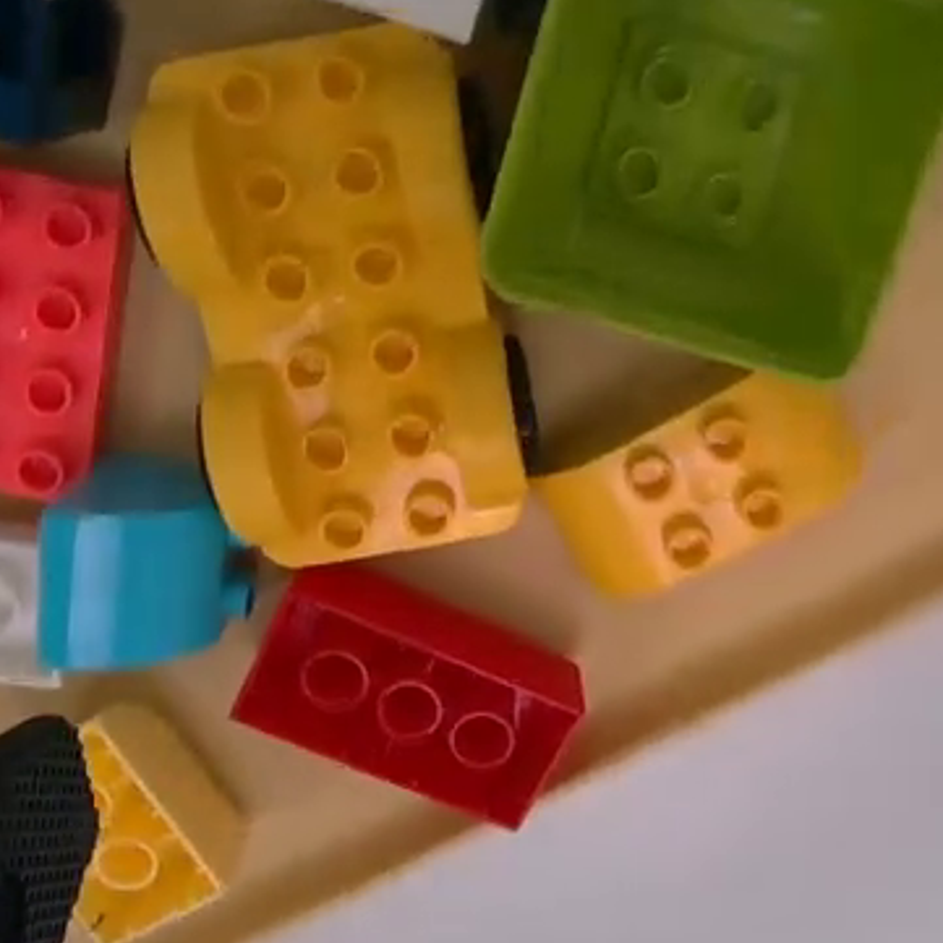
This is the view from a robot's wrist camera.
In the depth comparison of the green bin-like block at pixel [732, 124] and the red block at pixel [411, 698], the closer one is the green bin-like block.
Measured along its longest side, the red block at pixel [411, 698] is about 6.5 cm.
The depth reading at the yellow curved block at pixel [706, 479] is 20.0 cm.
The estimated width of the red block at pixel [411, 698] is 3.8 cm.
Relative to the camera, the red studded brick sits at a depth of 19.4 cm.
